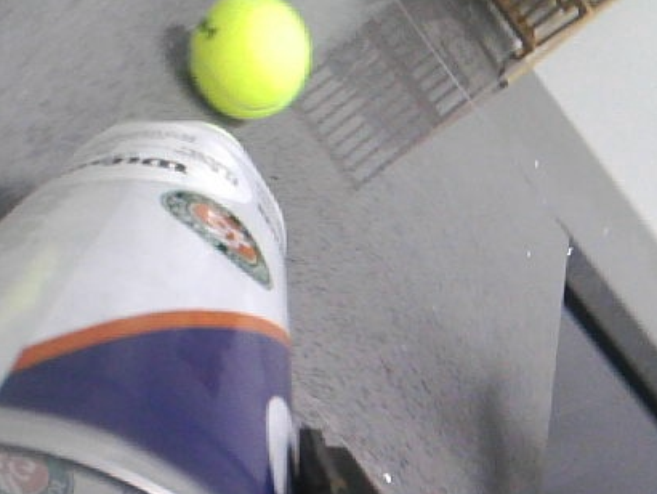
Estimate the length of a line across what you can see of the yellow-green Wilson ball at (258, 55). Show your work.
True size: about 6.7 cm
Edge pixels: (189, 55), (310, 55)
Size in pixels = 310 - 189 = 121 px
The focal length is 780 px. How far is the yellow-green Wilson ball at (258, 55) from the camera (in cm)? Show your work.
Distance = focal length * true size / size in pixels = 780 * 6.7 / 121 = 43.2 cm
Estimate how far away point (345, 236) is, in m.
0.509
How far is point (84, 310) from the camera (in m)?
0.109
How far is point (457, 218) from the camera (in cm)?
71.0
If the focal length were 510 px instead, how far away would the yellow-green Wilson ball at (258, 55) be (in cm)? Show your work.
Distance = focal length * true size / size in pixels = 510 * 6.7 / 121 = 28.2 cm
